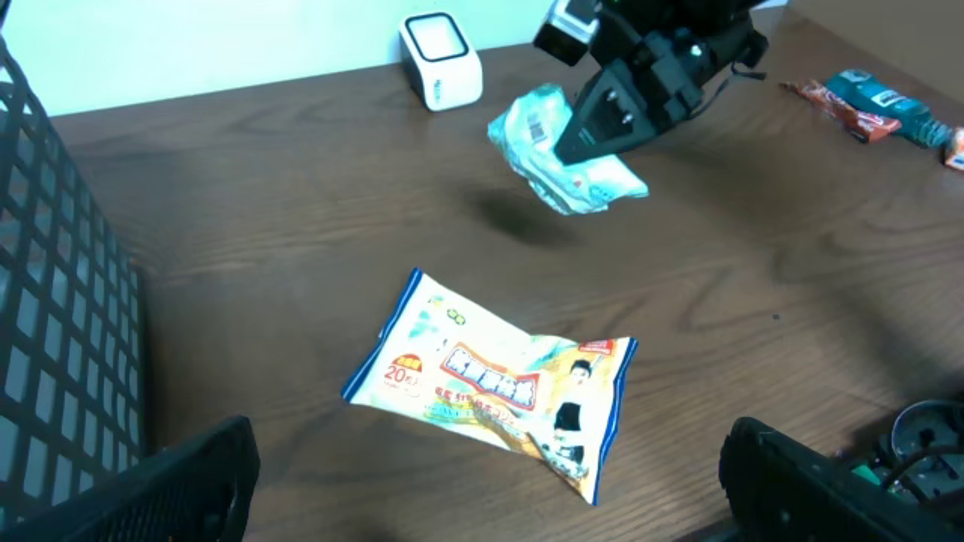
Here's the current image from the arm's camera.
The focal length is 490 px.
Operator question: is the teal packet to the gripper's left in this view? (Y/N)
N
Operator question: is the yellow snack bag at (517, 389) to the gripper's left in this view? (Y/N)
N
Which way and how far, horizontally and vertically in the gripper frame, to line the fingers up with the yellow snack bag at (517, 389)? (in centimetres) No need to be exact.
right: 3, down: 20
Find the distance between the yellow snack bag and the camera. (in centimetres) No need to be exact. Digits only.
41
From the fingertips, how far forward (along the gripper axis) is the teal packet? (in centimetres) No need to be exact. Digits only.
30
